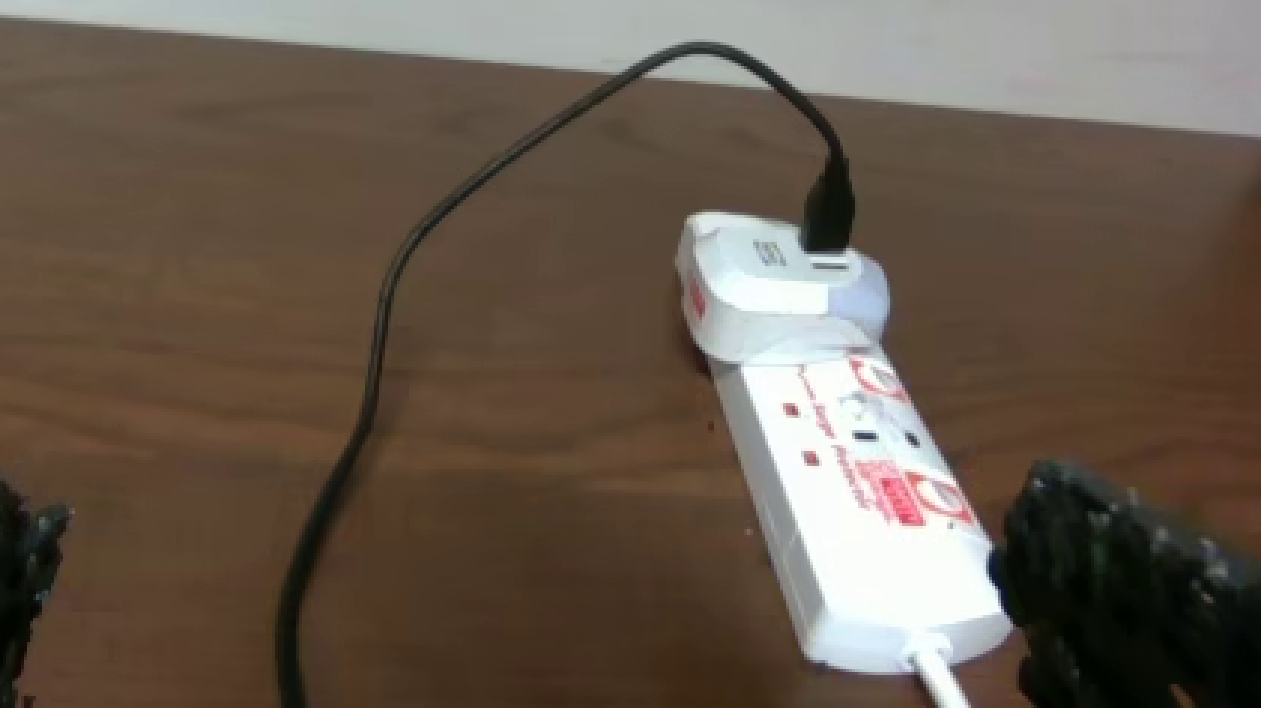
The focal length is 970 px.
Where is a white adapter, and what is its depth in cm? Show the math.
Position in the image: (874, 530)
Edge pixels: (765, 223), (923, 674)
Size in the image = √((923 − 765)² + (674 − 223)²) = 478 px
Actual size ≈ 15.5 cm
Depth = focal length × actual size ÷ size in the image = 970 × 15.5 ÷ 478 = 31.5 cm
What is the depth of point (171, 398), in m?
0.340
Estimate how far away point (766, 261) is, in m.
0.344
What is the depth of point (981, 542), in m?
0.291
